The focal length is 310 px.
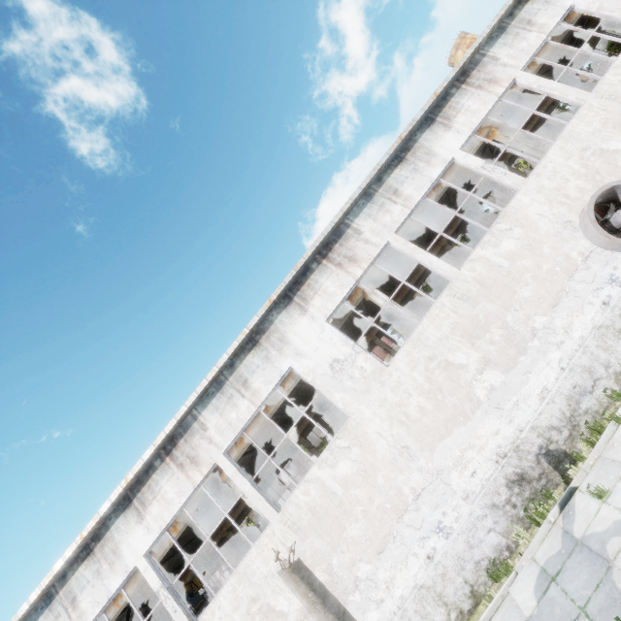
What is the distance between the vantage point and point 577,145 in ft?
35.2

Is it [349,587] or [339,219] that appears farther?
[339,219]

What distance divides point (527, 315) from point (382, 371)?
478 cm

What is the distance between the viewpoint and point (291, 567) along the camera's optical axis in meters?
5.04

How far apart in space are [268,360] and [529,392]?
8.19 m

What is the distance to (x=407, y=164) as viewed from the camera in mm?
11945

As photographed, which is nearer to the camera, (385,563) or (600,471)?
(600,471)

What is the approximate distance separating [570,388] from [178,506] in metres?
12.8

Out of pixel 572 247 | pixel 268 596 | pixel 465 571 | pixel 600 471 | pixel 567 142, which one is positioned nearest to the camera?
pixel 600 471

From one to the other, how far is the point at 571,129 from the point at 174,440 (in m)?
17.8

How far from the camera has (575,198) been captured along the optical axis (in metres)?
10.3

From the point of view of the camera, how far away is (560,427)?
8.74m

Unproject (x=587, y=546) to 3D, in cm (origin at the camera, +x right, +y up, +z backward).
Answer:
(577, -493, -647)

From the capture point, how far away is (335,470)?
968cm

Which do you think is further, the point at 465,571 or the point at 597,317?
the point at 597,317

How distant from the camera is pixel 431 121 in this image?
1221cm

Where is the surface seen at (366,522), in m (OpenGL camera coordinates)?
(1.64, -6.24, -9.14)

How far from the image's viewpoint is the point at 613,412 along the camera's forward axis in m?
7.98

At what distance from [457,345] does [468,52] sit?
1156cm

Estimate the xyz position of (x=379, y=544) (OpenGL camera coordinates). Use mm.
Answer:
(1993, -6733, -8922)

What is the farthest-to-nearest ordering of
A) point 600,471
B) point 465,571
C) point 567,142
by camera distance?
point 567,142 → point 465,571 → point 600,471

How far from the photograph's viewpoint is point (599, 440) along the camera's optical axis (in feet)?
26.2

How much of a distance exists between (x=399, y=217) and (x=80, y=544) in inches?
622
